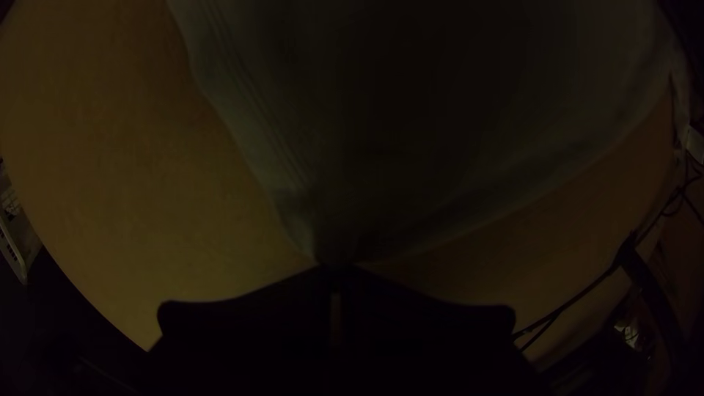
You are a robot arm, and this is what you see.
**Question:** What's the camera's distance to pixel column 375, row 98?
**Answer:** Around 73 millimetres.

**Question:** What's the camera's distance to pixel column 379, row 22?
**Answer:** Around 60 millimetres.

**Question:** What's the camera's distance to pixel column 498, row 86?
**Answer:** Around 68 millimetres.

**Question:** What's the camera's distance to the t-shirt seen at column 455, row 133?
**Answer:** Around 79 millimetres.

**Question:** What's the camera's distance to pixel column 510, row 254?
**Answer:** Around 120 millimetres.

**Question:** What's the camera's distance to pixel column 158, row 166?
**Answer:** Around 92 millimetres.

